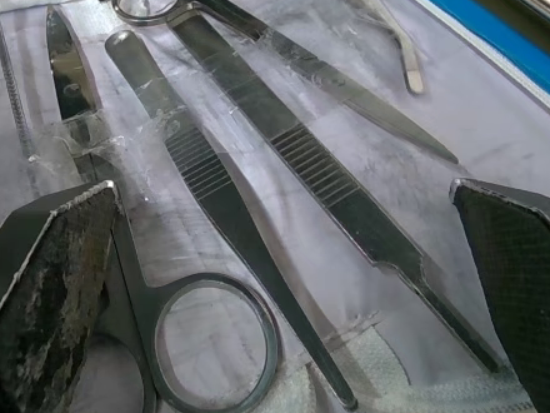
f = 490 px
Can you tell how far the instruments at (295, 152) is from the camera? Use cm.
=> Approximately 11 centimeters
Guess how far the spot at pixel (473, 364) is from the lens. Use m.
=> Approximately 0.09 meters
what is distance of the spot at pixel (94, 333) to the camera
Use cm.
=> Approximately 9 centimeters
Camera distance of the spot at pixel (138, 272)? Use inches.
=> Approximately 4 inches
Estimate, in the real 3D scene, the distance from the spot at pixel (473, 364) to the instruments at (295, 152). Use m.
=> Approximately 0.05 meters
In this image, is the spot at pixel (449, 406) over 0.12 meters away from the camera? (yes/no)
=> No
